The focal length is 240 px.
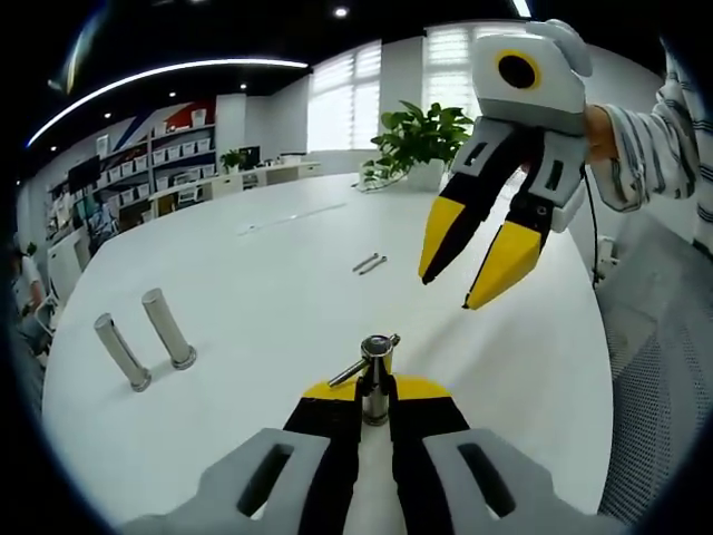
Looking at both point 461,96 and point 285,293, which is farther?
point 461,96

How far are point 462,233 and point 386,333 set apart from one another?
4.16 inches

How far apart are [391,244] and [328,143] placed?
3.823 meters

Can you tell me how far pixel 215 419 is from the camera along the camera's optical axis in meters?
0.104

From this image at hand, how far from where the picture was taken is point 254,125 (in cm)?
414.2

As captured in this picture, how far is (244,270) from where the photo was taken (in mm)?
273

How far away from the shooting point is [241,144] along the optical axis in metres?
4.014

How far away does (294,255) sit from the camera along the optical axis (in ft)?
1.028

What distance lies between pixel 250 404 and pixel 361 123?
11.702 ft

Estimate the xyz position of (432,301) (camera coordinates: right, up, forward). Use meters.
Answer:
(0.061, -0.029, 0.229)

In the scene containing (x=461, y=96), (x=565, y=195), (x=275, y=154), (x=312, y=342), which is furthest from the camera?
(x=275, y=154)

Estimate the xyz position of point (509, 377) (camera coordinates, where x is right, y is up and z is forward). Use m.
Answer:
(0.104, -0.078, 0.143)

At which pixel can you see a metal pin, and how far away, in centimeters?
(378, 380), 10.0 centimeters

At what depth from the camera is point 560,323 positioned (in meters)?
0.191

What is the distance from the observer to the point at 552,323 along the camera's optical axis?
0.192m

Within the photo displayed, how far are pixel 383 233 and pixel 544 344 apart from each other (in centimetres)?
30.0

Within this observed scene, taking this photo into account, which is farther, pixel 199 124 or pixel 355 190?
pixel 199 124

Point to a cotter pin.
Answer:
(348, 373)

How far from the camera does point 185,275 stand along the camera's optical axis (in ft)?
0.838
